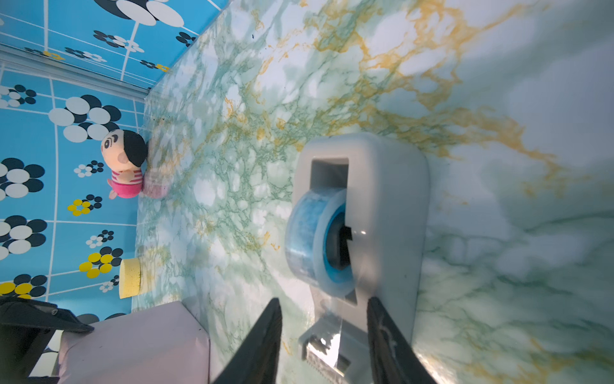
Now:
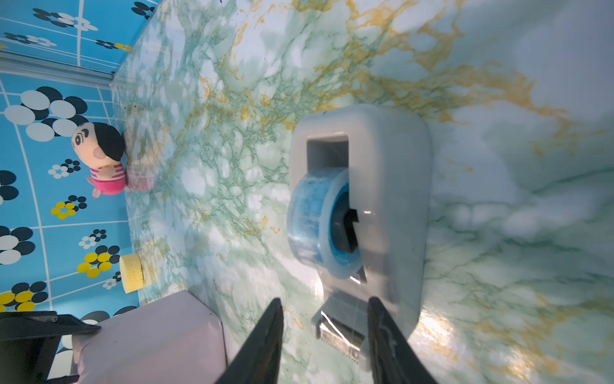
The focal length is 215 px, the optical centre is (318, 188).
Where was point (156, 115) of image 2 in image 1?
[180, 128]
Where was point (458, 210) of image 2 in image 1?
[453, 242]
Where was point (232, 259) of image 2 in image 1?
[229, 273]
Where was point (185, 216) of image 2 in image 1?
[191, 226]
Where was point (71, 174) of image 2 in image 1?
[93, 174]
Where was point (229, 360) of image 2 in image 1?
[212, 383]
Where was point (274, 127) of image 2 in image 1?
[285, 148]
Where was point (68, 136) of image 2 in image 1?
[99, 139]
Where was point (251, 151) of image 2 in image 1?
[262, 169]
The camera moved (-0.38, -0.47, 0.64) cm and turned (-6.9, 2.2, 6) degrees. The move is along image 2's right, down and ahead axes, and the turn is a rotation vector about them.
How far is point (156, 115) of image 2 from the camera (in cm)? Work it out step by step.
Same point in image 1: (180, 128)
Lens distortion: small
Corrected for the turn = (180, 128) rotated by (6.9, -2.2, -6) degrees = (155, 113)
Shift in y = 113 - 115 = -2 px, too small to triangulate
Depth by eye ~ 36.6 cm
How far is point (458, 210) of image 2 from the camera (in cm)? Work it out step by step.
Same point in image 1: (453, 242)
Lens distortion: small
Corrected for the turn = (453, 242) rotated by (6.9, -2.2, -6) degrees = (443, 201)
Shift in x = 443 - 458 = -15 px
Pixels from centre = 443 - 318 = 125 px
Depth = (focal length * move right - pixels from centre * move ahead) / shift = (215 * (-0.38) - 125 * 0.64) / (-15) = (-81.7 - 80) / (-15) = -161.7 / (-15) = 10.8 cm
